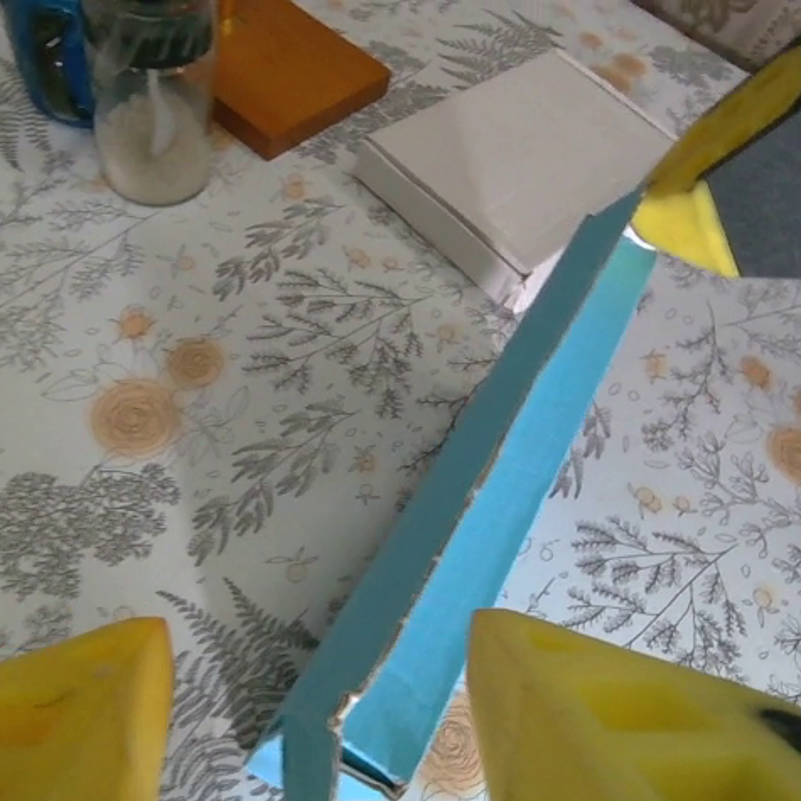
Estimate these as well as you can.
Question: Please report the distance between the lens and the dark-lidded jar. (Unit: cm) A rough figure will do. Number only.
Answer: 30

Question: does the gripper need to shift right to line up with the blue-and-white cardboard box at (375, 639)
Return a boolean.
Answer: True

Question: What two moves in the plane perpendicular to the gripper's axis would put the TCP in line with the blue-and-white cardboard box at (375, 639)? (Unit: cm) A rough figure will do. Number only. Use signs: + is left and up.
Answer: [-1, -3]

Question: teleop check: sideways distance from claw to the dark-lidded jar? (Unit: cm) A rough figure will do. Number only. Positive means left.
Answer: +7

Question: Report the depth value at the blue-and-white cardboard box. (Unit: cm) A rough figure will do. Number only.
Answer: 14

